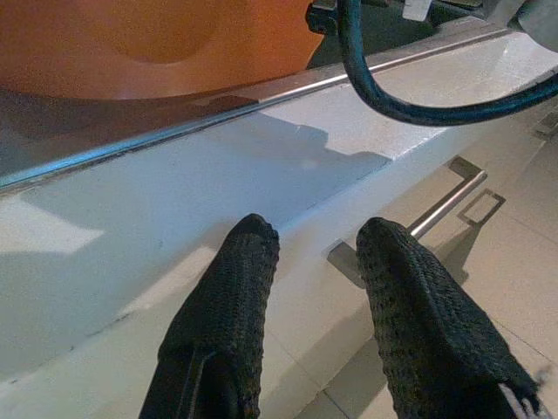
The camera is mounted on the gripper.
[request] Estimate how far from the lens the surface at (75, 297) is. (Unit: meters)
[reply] 0.096 m
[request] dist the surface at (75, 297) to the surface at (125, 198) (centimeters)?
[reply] 3.5 cm
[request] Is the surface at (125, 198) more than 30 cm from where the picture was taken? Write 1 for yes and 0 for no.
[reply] 0
